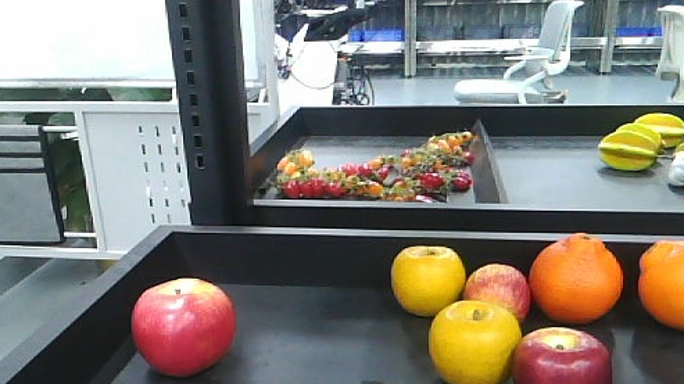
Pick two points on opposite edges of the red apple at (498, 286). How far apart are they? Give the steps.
Physical size ≈ 6.8 cm
Opposite edges: (470, 275), (530, 299)
Apparent size = √((530 - 470)² + (299 - 275)²) = 65 px
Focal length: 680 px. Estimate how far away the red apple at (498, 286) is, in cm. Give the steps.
Depth = focal length · physical size / apparent size = 680 · 6.8 / 65 = 71.1 cm
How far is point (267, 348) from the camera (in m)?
0.718
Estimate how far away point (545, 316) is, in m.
0.768
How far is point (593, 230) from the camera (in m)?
0.889
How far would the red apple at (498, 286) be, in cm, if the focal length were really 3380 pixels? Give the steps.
Depth = focal length · physical size / apparent size = 3380 · 6.8 / 65 = 353.6 cm
